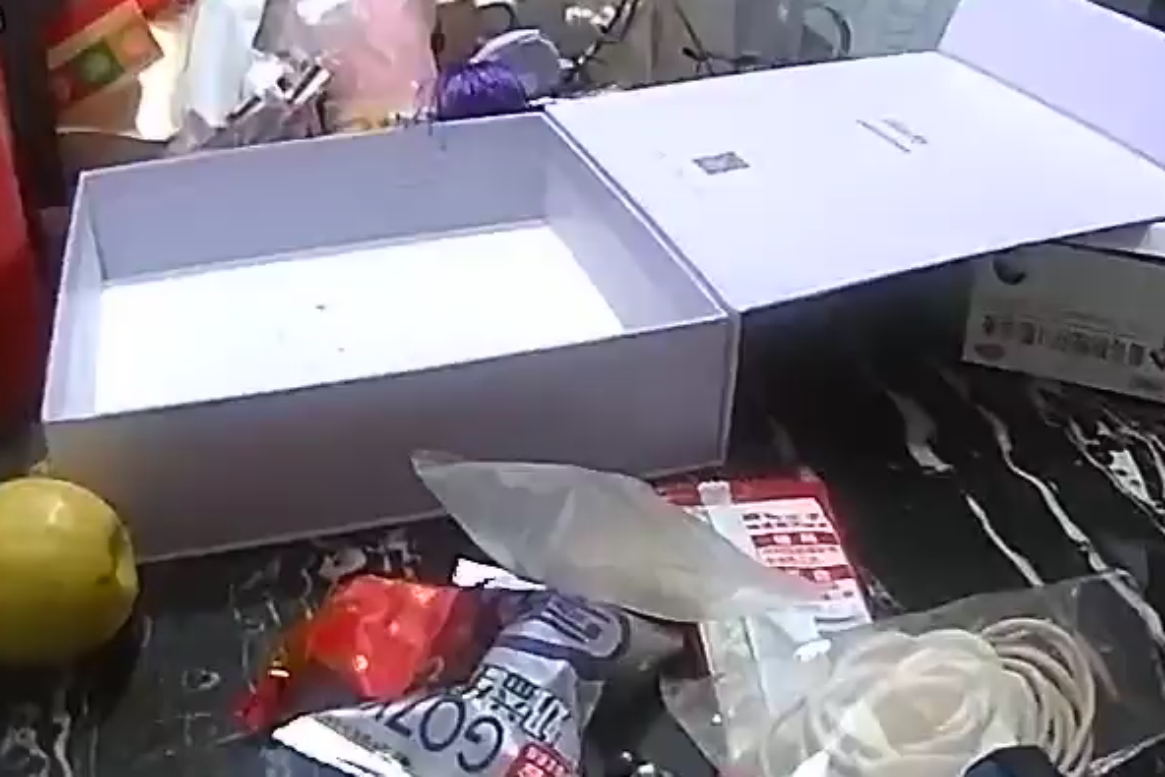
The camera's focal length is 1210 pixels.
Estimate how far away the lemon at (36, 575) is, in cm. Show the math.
True size ≈ 5.7 cm
Edge pixels: (27, 672), (47, 474)
Size in pixels = sqrt((47 - 27)^2 + (672 - 474)^2) = 199 px
Distance = focal length * true size / size in pixels = 1210 * 5.7 / 199 = 34.7 cm
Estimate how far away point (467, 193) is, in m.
0.574
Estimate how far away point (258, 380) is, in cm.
47.2
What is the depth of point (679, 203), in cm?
45.4
